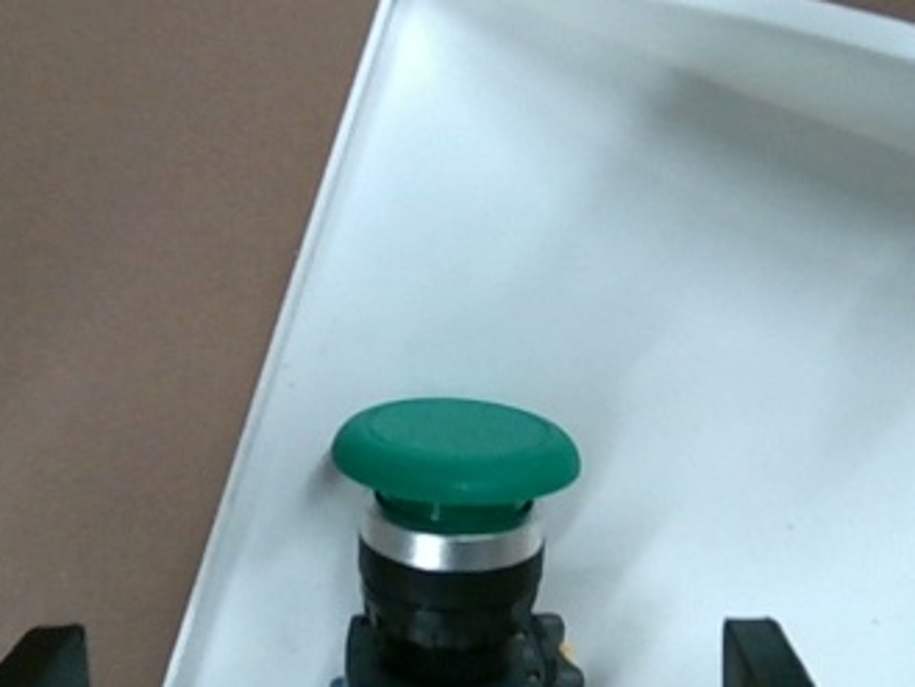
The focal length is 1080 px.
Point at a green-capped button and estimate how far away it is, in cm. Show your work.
Location: (454, 465)
Endpoints: (335, 464), (577, 464)
Span in pixels = 577 - 335 = 242 px
True span ≈ 4.3 cm
Depth = focal length * true span / span in pixels = 1080 * 4.3 / 242 = 19.2 cm
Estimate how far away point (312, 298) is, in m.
0.208
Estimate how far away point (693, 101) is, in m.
0.199
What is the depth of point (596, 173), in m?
0.207
